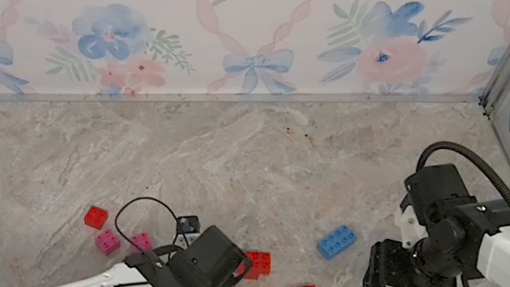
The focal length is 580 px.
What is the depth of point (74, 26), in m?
1.132
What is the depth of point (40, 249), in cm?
100.4
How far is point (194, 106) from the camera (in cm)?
122.6
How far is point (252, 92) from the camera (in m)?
1.266
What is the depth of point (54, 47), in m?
1.169
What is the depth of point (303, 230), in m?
1.032
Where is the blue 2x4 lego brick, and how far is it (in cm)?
(336, 242), 99.3 cm
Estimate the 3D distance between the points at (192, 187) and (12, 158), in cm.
35.5
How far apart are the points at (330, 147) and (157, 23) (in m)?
0.418
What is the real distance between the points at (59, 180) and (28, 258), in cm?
17.0
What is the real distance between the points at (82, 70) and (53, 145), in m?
0.177
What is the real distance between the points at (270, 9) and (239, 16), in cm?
6.0
